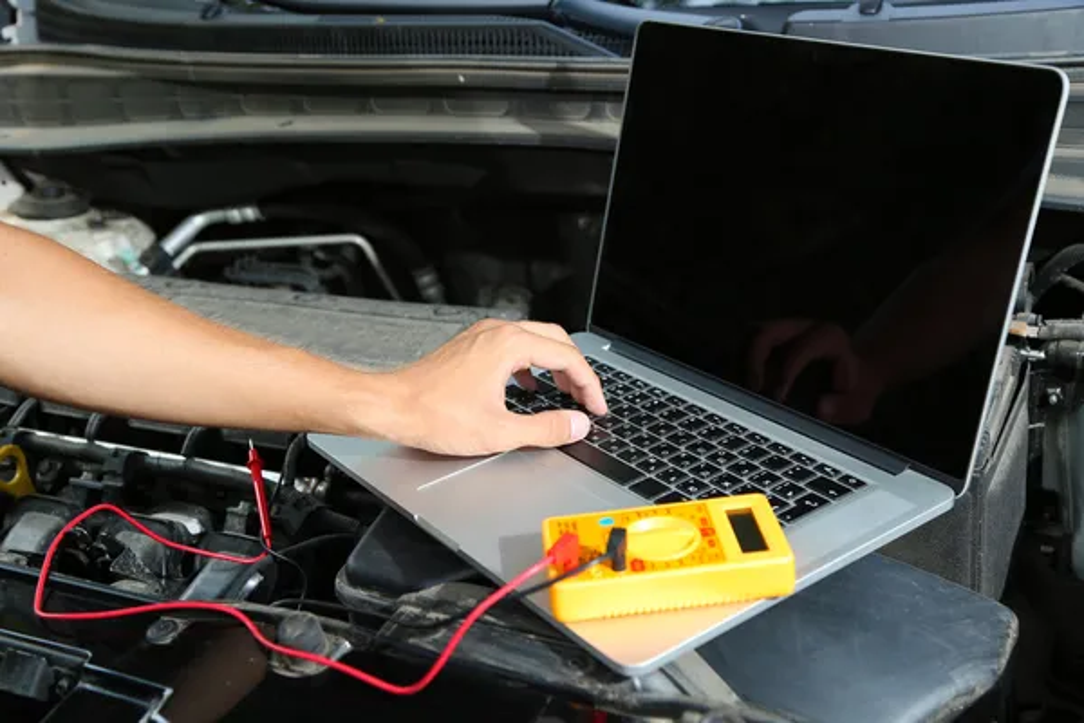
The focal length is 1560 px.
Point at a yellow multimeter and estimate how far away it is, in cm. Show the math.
Position in the image: (672, 559)
Opposite edges: (550, 573), (788, 544)
Size in the image = √((788 − 550)² + (573 − 544)²) = 240 px
Actual size ≈ 10.8 cm
Distance from the camera = focal length × actual size ÷ size in the image = 1560 × 10.8 ÷ 240 = 70.2 cm
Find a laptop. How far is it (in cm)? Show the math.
Position in the image: (770, 309)
Opposite edges: (499, 581), (1003, 65)
Size in the image = √((1003 − 499)² + (581 − 65)²) = 721 px
Actual size ≈ 37.8 cm
Distance from the camera = focal length × actual size ÷ size in the image = 1560 × 37.8 ÷ 721 = 81.8 cm
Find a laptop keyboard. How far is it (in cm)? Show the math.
Position in the image: (687, 449)
Opposite edges: (506, 394), (864, 485)
Size in the image = √((864 − 506)² + (485 − 394)²) = 369 px
Actual size ≈ 19.7 cm
Distance from the camera = focal length × actual size ÷ size in the image = 1560 × 19.7 ÷ 369 = 83.3 cm
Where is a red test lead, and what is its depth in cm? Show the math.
Position in the image: (252, 626)
Opposite edges: (46, 566), (566, 561)
Size in the image = √((566 − 46)² + (566 − 561)²) = 520 px
Actual size ≈ 23.5 cm
Distance from the camera = focal length × actual size ÷ size in the image = 1560 × 23.5 ÷ 520 = 70.5 cm
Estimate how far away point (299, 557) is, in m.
0.867
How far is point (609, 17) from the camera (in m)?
1.128
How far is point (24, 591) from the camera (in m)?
0.791
